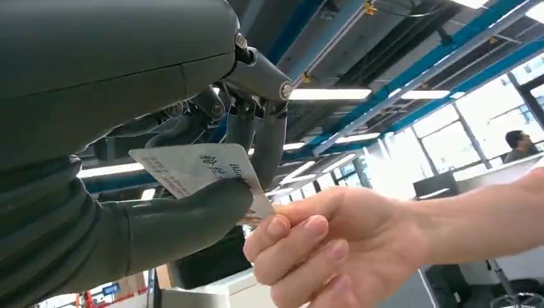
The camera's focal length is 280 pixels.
the depth at the surface at (x=430, y=269) (feet)? Just the number.
=> 7.2
